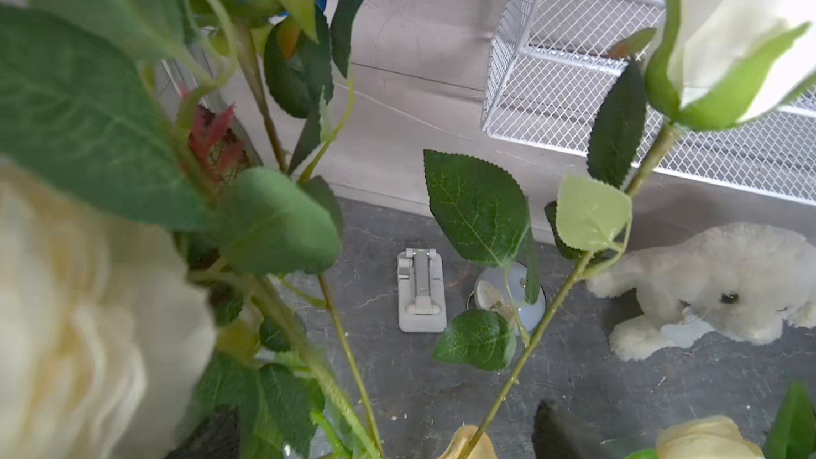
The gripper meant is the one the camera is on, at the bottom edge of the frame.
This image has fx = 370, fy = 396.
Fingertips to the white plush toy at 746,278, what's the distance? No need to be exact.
approximately 434 mm
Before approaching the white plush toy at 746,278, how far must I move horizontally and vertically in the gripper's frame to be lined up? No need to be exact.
right: 347 mm / down: 123 mm
